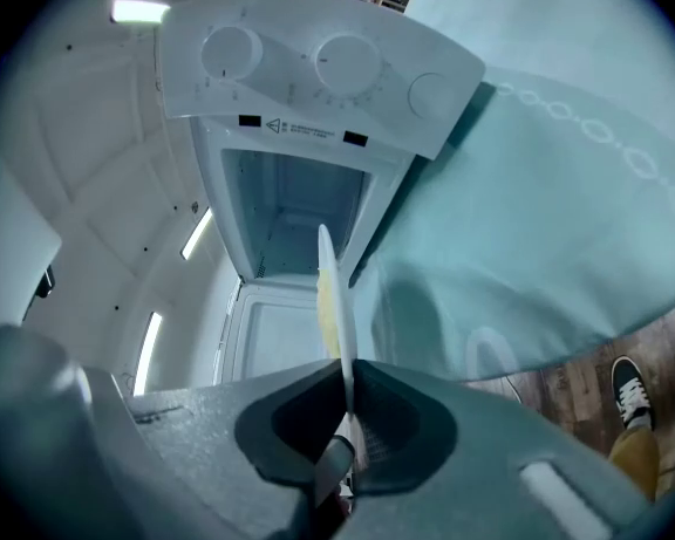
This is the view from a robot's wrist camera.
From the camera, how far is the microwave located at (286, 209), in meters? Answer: It's roughly 0.507 m from the lens.
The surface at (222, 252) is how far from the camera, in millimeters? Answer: 3788 mm, roughly.
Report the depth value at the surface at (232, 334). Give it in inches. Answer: It's about 12.7 in away.
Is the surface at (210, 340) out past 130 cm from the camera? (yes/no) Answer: Yes.
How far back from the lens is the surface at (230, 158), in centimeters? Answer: 16.3 cm, roughly.
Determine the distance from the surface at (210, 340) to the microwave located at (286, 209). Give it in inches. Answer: About 137.3 in, straight-line.
